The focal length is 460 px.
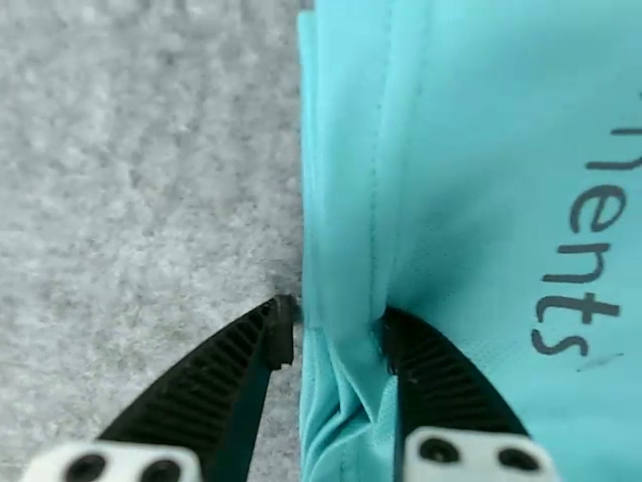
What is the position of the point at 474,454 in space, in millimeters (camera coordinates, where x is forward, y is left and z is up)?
(73, -26, -35)

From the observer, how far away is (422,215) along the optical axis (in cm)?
10.6

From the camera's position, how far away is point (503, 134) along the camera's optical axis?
3.76 inches

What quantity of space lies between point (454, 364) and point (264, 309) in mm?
48

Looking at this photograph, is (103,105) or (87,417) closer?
(103,105)

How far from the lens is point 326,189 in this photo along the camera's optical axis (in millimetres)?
100

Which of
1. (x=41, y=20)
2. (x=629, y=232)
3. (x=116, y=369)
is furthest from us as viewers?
(x=116, y=369)

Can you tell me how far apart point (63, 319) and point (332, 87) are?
94 mm

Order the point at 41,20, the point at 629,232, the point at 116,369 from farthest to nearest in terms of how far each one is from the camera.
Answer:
the point at 116,369 → the point at 629,232 → the point at 41,20

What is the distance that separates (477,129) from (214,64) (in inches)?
2.16

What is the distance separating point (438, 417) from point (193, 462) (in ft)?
0.143

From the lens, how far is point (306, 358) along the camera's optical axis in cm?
12.6

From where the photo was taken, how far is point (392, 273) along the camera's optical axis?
0.114m

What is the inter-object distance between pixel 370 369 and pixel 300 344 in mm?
20

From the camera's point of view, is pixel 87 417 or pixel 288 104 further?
pixel 87 417

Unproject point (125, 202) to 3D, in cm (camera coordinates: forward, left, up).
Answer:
(10.4, 4.2, 0.7)

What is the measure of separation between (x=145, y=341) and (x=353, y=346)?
5.8 cm

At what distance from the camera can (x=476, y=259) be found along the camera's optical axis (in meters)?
0.112

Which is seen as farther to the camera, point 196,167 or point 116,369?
point 116,369

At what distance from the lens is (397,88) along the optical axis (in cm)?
9.0

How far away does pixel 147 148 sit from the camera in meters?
0.097

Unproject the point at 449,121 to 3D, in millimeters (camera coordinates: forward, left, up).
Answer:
(94, -29, 23)

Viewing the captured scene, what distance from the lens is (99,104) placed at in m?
0.093
